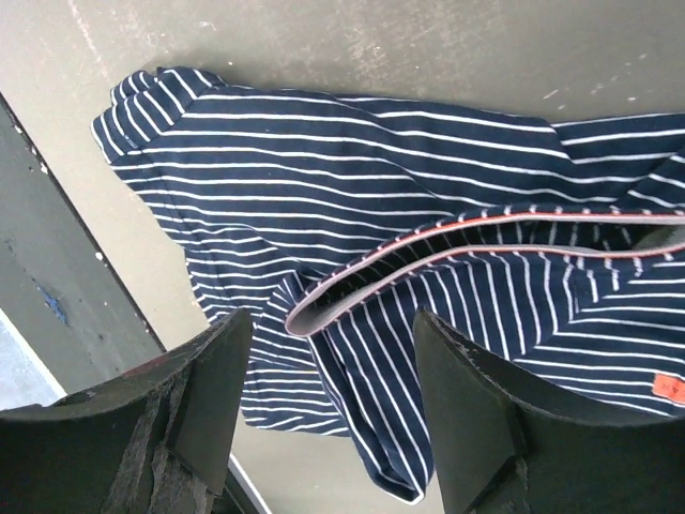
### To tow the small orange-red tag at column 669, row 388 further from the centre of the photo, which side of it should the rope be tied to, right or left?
right

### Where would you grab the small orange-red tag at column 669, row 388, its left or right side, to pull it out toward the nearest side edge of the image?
right

